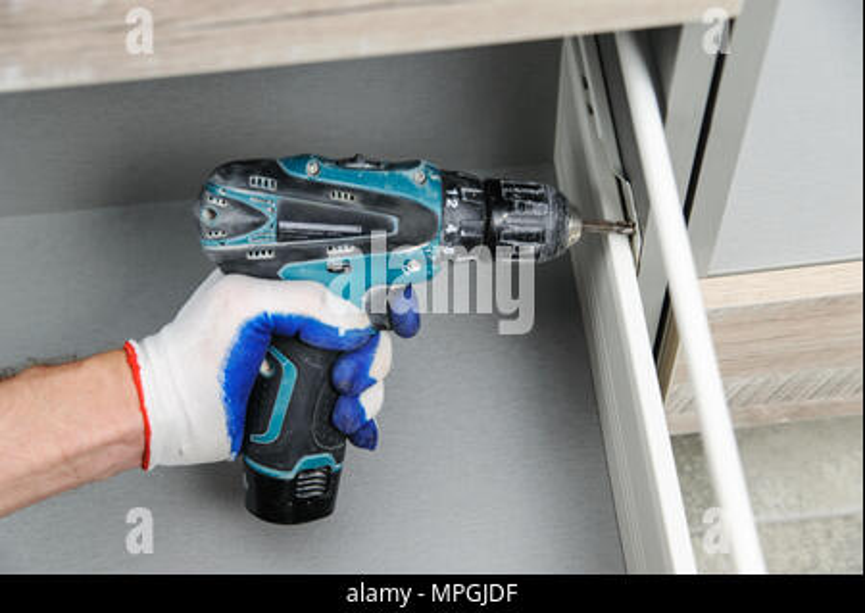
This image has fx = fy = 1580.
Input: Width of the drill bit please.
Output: 0.2 inches
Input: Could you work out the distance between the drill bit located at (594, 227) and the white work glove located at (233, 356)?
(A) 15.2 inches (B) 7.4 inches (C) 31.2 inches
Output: B
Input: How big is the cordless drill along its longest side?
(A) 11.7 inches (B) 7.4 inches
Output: B
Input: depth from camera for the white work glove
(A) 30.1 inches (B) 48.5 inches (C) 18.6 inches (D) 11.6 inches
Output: A
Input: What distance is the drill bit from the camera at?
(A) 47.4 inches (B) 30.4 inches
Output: B
